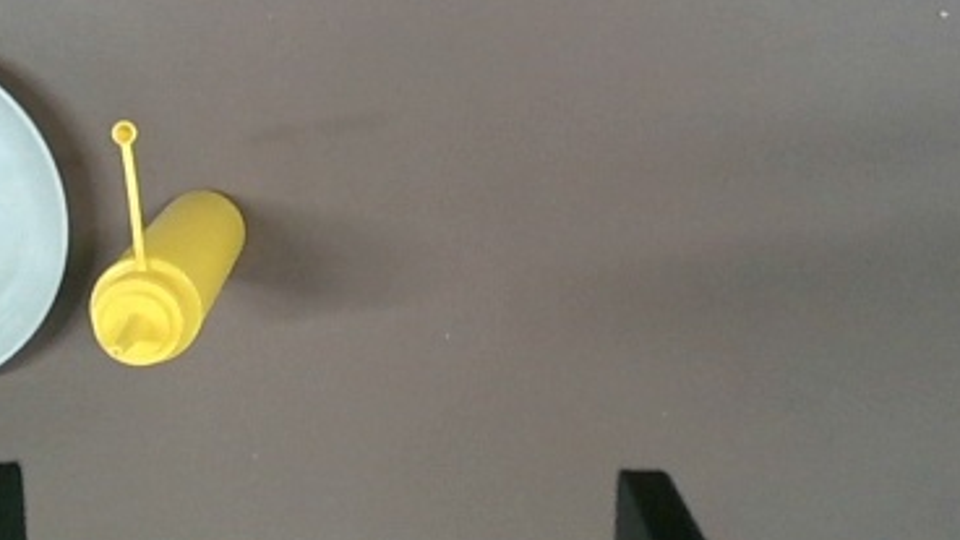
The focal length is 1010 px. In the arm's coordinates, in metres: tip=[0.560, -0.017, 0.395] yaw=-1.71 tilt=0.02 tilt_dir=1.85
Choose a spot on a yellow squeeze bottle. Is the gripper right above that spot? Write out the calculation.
Yellow squeeze bottle: at (155, 296)
Spot straight below the gripper: (383, 143)
Offset right in the image ≈ -0.092 m
Offset up in the image ≈ -0.042 m
Image right, in the arm's axes = (cos(yaw), sin(yaw)) = (cos(-1.71), sin(-1.71)) = (-0.139, -0.990)
Image up, in the arm's axes = (-sin(yaw), cos(yaw)) = (0.990, -0.139)
Move = offset right * image right + offset up * image up = -0.092 * (-0.139, -0.990) + (-0.042) * (0.990, -0.139) = (-0.029, 0.097) m
Goal = tip + move = (0.560, -0.017) + (-0.029, 0.097) = (0.531, 0.080) m
Distance to move = sqrt((-0.029)^2 + 0.097^2) = 0.101 m
Lined up (within 0.02 m)? 0.101 >= 0.02, so no
